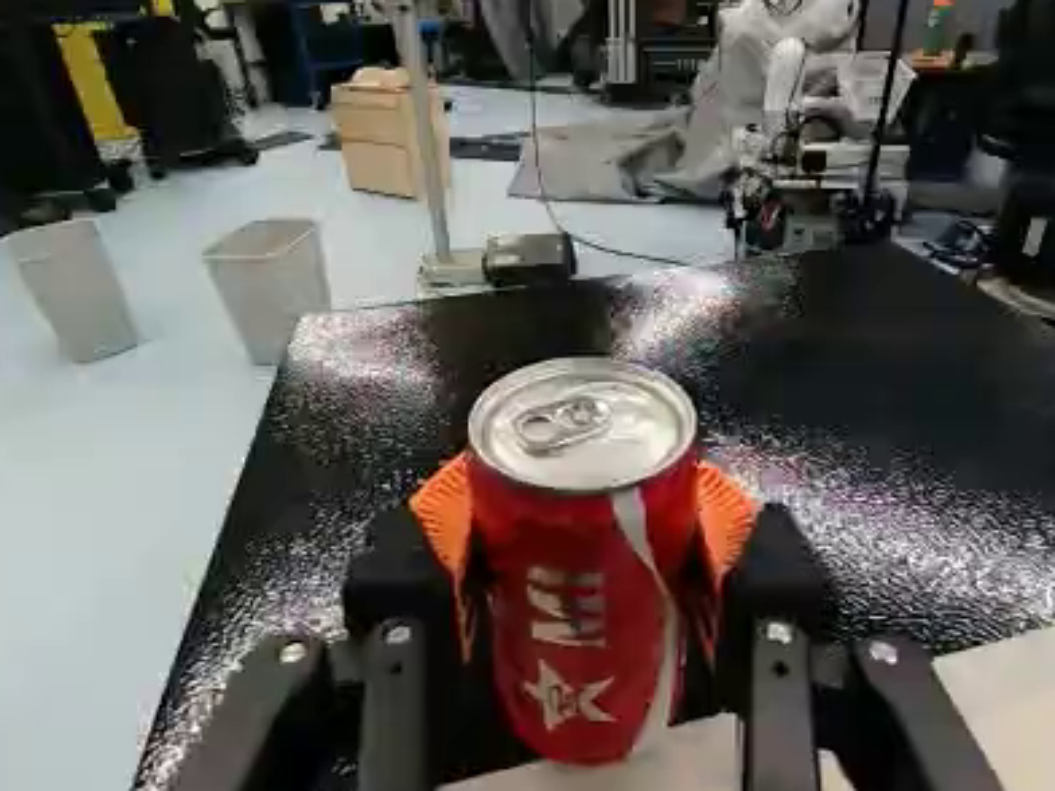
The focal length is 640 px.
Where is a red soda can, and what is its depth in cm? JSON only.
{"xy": [588, 647], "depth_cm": 16.0}
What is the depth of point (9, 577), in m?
1.31
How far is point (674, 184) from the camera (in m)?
3.23
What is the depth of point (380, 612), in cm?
13.2
